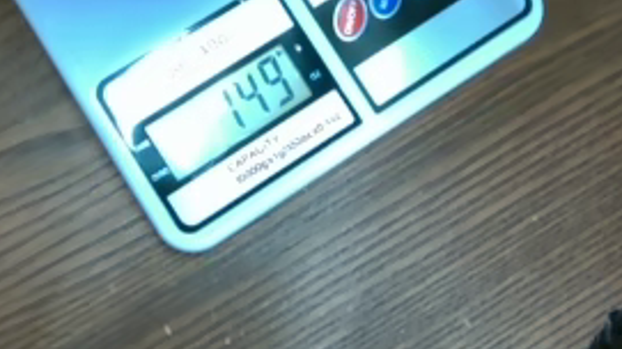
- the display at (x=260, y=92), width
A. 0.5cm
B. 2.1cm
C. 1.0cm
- B
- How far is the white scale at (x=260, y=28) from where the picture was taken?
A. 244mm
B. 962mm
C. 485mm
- A
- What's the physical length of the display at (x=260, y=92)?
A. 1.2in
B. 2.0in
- B
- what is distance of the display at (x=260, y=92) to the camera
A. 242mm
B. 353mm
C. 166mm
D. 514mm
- A
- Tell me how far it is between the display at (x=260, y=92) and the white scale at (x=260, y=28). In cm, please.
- 2.1cm
